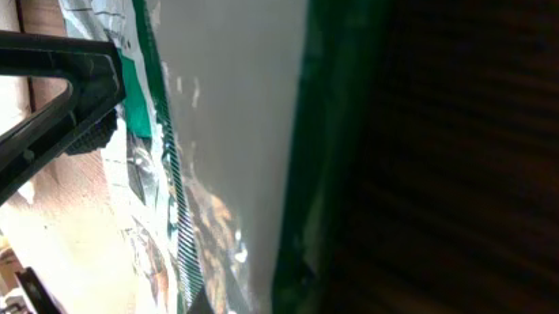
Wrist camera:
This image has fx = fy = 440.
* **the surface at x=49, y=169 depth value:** 26 centimetres
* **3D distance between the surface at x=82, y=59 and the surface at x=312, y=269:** 9 centimetres
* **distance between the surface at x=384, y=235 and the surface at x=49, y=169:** 24 centimetres
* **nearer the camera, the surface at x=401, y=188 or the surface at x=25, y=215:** The surface at x=401, y=188
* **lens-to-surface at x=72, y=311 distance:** 39 centimetres
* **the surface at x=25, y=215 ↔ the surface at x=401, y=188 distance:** 44 centimetres
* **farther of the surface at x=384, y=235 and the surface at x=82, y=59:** The surface at x=82, y=59
